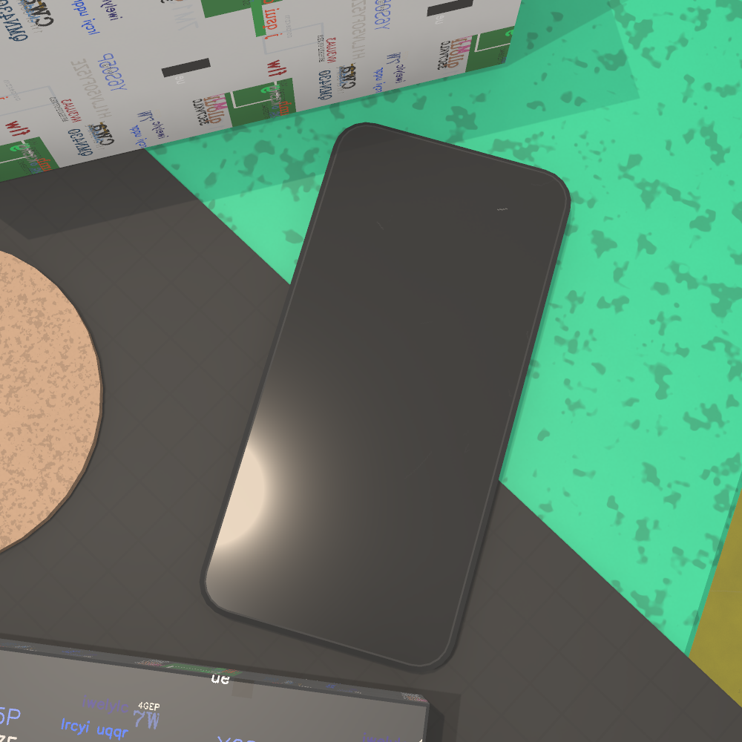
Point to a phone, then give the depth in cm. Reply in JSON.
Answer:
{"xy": [388, 398], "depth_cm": 34.4}

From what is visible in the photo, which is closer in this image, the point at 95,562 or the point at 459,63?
the point at 95,562

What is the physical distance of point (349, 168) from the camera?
35.7cm

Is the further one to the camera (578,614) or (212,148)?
(212,148)

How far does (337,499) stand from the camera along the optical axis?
33.8 centimetres

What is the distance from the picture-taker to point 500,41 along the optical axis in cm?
35.7

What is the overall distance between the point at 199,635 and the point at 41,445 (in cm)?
6.9

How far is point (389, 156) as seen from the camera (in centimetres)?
35.8

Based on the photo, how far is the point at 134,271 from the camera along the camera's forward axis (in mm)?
359

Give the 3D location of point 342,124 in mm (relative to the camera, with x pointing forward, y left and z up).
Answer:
(372, 9, 75)

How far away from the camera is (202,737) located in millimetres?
293

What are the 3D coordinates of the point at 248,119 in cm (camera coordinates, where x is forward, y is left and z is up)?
(36.5, 3.7, 7.5)

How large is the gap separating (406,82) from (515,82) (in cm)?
3.4

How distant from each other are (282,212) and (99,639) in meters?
0.134

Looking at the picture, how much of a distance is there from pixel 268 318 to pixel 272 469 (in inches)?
1.81

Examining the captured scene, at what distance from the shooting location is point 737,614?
1.184m

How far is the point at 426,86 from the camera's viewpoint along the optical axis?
1.230 ft
